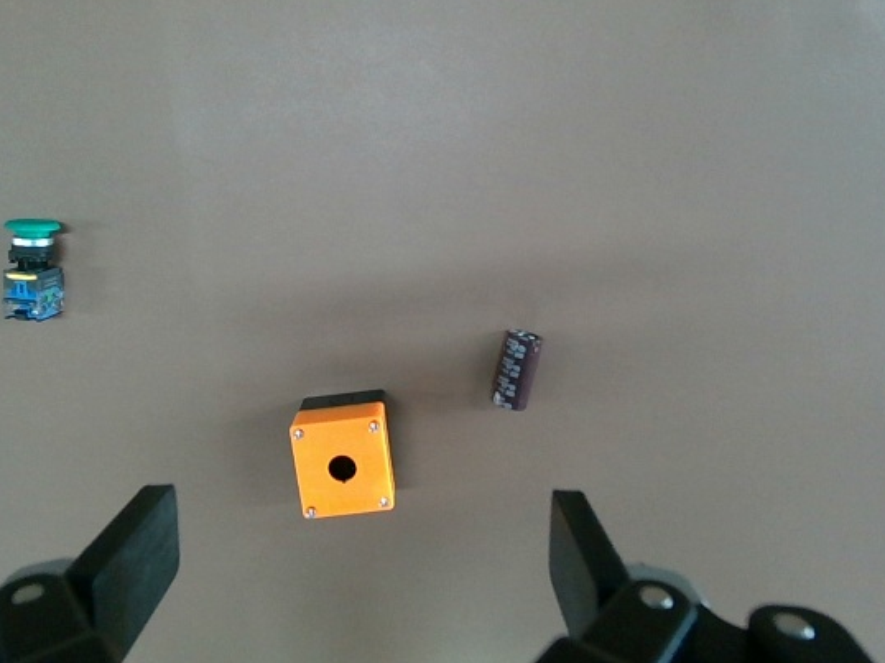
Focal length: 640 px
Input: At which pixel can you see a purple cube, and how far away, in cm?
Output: I'd need a view that shows the purple cube, and this one doesn't.
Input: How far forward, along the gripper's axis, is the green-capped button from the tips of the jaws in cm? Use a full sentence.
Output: Projected onto the approach axis, the distance from the fingertips to the green-capped button comes to 34.1 cm.
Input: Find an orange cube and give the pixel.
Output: [342, 458]
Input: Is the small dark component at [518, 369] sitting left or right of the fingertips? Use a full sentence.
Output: Horizontally, the small dark component at [518, 369] is offset from the gripper to the right.
